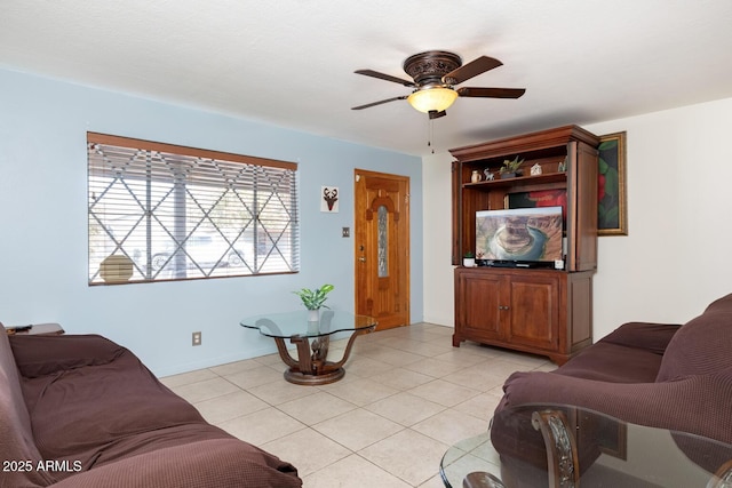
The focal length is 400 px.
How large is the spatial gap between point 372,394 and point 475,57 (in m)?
2.45

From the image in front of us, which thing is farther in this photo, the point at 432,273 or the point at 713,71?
the point at 432,273

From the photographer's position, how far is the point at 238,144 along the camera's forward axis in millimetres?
3852

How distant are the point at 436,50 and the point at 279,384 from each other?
2.68m

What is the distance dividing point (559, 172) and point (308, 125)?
251cm

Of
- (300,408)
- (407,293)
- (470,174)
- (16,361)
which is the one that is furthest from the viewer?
(407,293)

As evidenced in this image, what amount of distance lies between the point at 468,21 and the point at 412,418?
7.75 ft

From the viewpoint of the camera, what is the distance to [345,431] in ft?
7.99

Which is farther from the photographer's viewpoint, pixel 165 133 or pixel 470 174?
pixel 470 174

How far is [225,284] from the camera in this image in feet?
12.4

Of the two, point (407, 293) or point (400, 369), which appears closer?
point (400, 369)

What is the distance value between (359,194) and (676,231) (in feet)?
10.3

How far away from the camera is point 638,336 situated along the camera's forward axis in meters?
2.65

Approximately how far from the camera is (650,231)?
3736 millimetres

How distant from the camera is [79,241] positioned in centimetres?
302

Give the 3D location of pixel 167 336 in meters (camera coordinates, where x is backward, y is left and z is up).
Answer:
(-3.44, 1.69, -0.79)

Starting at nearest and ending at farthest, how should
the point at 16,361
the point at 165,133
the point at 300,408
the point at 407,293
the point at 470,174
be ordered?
the point at 16,361 < the point at 300,408 < the point at 165,133 < the point at 470,174 < the point at 407,293

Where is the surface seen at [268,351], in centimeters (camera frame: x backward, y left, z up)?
(-410, 99, -109)

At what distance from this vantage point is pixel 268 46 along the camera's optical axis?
240 cm

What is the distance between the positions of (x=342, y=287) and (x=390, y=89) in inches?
93.2

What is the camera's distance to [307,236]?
4.35 metres

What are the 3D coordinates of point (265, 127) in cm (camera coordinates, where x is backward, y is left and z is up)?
(-404, 100, 117)

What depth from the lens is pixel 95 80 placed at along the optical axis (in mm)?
2941
